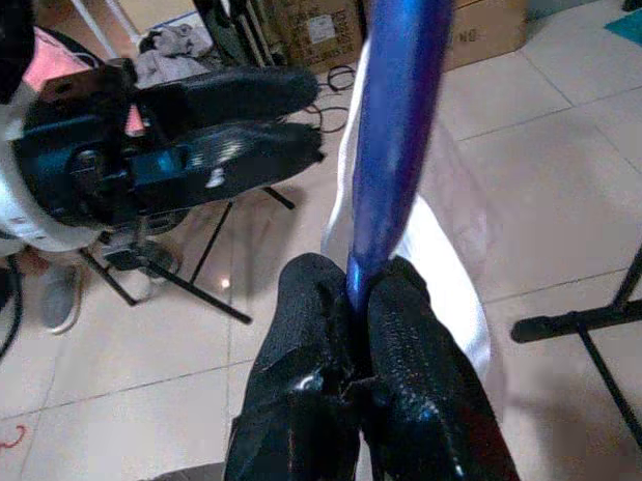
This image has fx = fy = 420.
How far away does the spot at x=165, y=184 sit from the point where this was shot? 5.7 in
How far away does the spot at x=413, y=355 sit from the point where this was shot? 2.4 in
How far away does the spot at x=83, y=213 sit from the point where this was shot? 6.1 in
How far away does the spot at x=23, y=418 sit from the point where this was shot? 42.7 in
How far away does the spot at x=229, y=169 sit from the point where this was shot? 5.5 in
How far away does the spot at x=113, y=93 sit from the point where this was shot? 6.3 in
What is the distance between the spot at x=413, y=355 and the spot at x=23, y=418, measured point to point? 53.8 in
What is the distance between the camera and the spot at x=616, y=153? 36.9 in
